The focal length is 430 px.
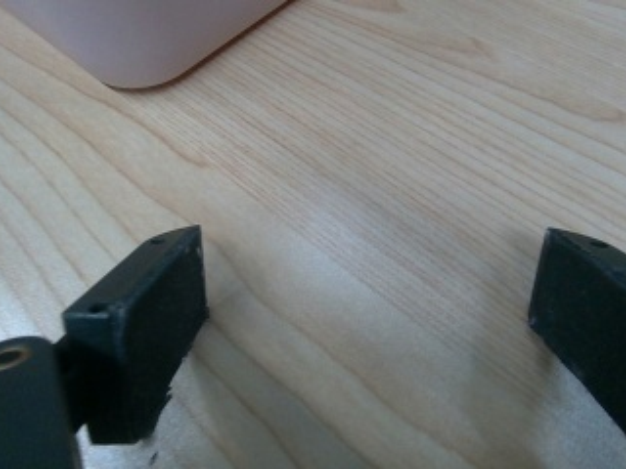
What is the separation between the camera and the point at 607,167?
0.390ft

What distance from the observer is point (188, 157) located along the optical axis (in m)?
0.125

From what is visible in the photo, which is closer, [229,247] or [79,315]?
[79,315]

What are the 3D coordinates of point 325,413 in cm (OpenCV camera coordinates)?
(0.3, 3.8, 9.1)

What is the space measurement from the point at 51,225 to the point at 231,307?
0.056 meters

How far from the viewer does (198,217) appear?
11.5 centimetres

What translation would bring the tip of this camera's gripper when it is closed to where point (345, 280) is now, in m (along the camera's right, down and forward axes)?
(-0.004, 0.005, -0.007)

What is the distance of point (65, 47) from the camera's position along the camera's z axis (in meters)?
0.131

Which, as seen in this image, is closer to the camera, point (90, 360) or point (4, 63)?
point (90, 360)

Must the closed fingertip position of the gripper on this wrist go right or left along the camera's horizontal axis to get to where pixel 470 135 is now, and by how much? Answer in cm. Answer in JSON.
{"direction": "right", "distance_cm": 3.5}

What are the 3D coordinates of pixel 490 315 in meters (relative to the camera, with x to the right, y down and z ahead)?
(0.042, 0.019, 0.100)

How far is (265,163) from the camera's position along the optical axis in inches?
4.85

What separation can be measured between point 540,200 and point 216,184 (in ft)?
0.295

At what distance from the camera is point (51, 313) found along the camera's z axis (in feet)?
0.340

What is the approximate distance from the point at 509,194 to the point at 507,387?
0.052 meters

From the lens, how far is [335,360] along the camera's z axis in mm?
96

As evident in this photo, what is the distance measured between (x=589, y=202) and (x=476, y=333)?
0.052m

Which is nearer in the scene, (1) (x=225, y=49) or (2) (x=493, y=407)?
(2) (x=493, y=407)

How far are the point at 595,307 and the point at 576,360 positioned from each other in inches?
0.45

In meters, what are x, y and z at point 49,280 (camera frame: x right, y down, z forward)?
(-0.066, 0.012, 0.108)

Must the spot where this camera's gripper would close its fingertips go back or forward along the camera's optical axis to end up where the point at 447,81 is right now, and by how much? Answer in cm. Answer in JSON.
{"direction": "forward", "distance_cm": 2.5}

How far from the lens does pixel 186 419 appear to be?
3.60 inches

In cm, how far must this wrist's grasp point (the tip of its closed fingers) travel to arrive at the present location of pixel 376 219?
1.1

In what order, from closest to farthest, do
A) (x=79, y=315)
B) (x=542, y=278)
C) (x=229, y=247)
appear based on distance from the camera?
(x=79, y=315) → (x=542, y=278) → (x=229, y=247)

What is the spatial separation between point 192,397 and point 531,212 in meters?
0.097

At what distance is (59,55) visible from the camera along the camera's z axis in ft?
0.484

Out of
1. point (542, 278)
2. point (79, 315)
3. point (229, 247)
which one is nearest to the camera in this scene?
point (79, 315)
